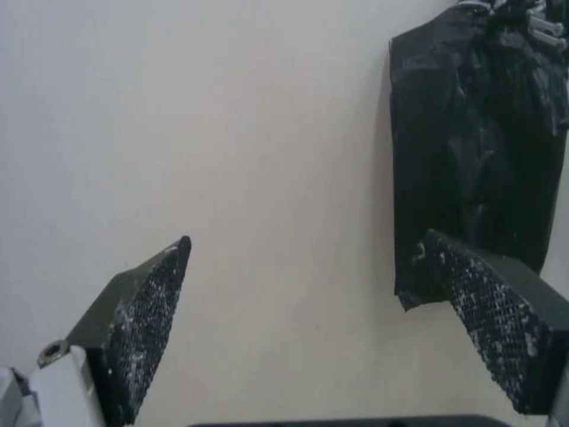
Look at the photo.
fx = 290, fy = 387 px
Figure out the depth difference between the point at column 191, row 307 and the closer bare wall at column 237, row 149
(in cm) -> 7.7 cm
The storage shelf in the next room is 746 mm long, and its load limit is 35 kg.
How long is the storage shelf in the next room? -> The storage shelf is 746 mm long.
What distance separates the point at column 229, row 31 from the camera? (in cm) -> 42.9 cm
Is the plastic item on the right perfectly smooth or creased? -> It is creased, with wrinkles across it.
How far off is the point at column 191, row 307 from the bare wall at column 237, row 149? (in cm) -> 24.8 cm
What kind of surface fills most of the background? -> A plain, pale surface
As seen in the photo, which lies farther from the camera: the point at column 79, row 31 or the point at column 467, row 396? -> the point at column 467, row 396
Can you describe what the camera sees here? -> Two dark, rough-textured gripper fingers reach in from the lower left and lower right. A shiny black plastic item, which looks like a bag or wrapping, is at the upper right, and most of the rest of the view is empty.
